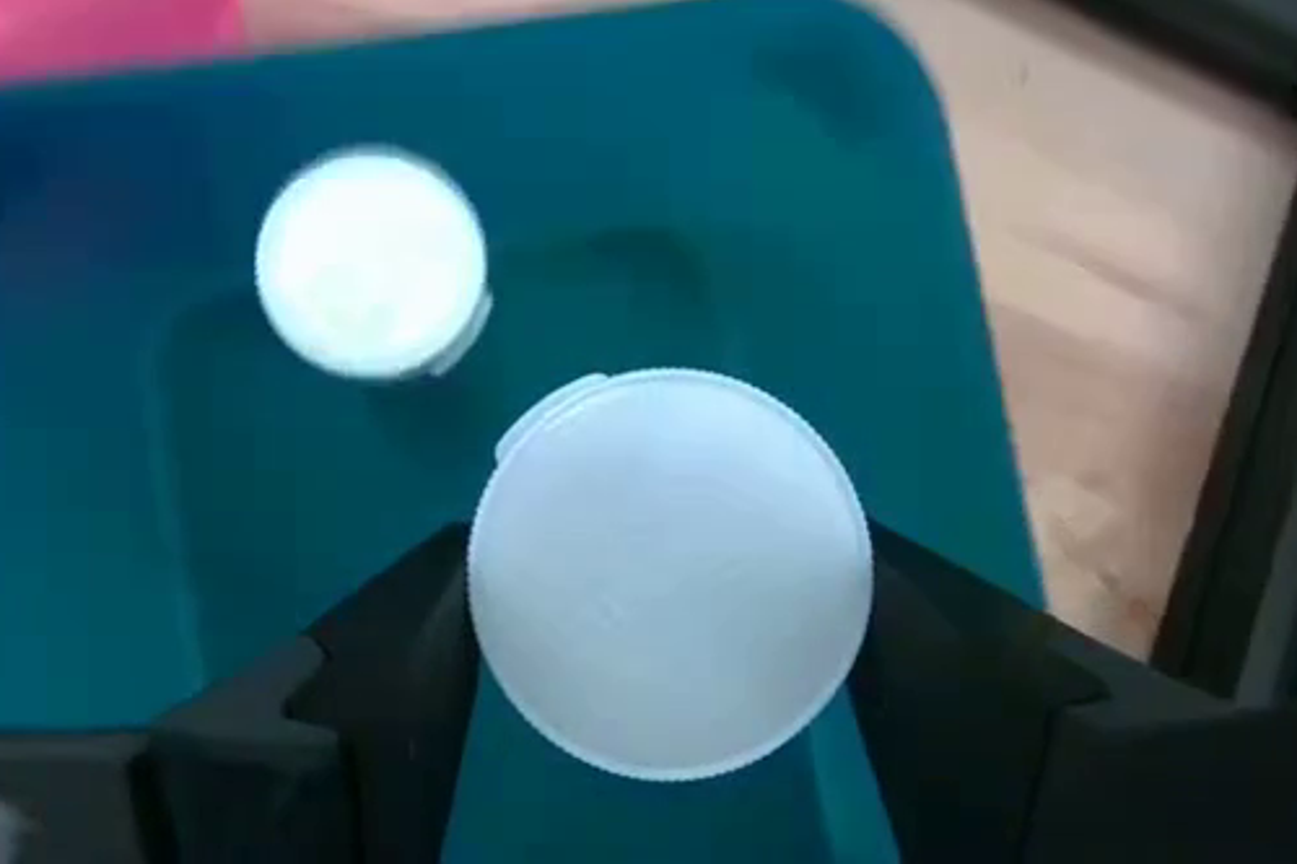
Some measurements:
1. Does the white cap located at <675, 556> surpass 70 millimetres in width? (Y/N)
N.
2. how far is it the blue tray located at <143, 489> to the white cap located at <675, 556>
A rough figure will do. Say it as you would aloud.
Ninety-nine millimetres.
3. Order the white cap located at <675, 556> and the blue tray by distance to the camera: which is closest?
The white cap.
